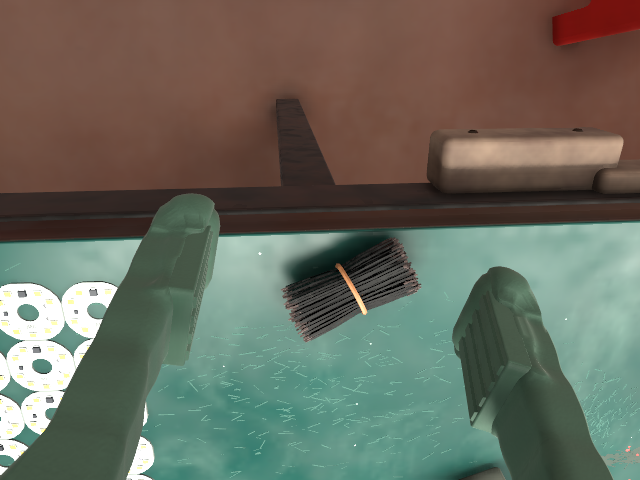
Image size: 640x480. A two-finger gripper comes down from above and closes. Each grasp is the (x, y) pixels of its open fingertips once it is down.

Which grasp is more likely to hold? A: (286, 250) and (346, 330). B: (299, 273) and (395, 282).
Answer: A

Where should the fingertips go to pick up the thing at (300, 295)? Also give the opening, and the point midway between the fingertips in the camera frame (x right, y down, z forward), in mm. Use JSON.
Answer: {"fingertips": [[324, 239], [369, 313]], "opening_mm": 46, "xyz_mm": [13, 18, 218]}

